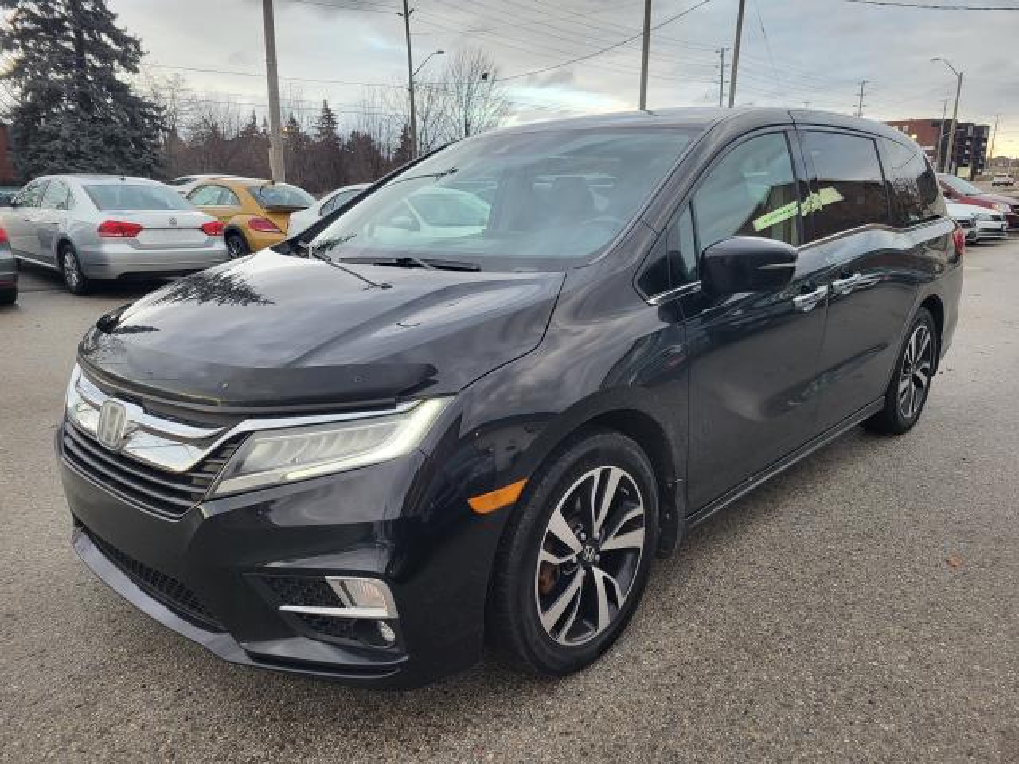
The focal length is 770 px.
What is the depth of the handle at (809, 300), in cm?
301.4
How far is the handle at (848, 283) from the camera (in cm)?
326.4
